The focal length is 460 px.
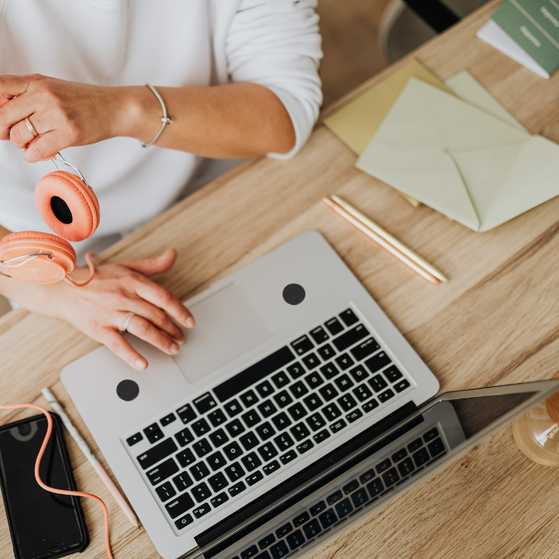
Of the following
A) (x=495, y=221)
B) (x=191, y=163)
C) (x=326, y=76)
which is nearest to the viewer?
(x=495, y=221)

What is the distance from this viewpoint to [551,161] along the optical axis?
67 cm

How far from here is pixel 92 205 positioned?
1.62 ft

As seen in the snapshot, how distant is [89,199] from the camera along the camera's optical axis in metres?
0.49

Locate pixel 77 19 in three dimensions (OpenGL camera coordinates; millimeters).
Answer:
(-281, 363, -635)

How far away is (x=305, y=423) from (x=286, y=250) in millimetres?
246

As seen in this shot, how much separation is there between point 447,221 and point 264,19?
42 cm

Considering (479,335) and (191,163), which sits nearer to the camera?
(479,335)

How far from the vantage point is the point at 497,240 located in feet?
2.20

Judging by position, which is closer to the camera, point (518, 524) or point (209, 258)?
point (518, 524)

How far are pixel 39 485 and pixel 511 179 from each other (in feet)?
2.49

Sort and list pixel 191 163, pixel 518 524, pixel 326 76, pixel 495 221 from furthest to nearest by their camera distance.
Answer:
pixel 326 76 → pixel 191 163 → pixel 495 221 → pixel 518 524

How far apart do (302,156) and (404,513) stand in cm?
53

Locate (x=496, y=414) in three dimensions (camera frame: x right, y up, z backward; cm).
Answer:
(21, -13, -44)

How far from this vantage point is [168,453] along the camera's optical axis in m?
0.57

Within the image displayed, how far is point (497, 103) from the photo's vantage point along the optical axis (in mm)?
741

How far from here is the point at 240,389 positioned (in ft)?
1.95

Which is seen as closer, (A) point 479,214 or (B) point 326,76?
(A) point 479,214

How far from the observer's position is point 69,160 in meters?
0.72

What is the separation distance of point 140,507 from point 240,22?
2.34ft

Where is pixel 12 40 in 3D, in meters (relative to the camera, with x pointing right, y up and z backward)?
(-0.36, 0.32, -0.61)

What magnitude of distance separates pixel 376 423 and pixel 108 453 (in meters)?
0.34

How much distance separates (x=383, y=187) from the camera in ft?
2.32
